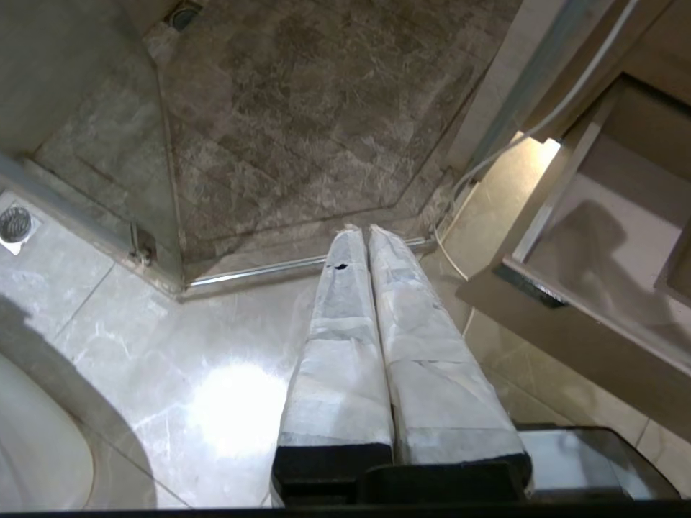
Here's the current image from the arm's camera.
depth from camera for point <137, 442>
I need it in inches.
24.7
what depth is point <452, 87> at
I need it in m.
0.793
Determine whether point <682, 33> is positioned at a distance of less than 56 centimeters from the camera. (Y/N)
Y
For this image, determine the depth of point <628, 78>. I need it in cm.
49.0
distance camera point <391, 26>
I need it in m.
0.825
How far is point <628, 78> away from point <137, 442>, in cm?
73.1
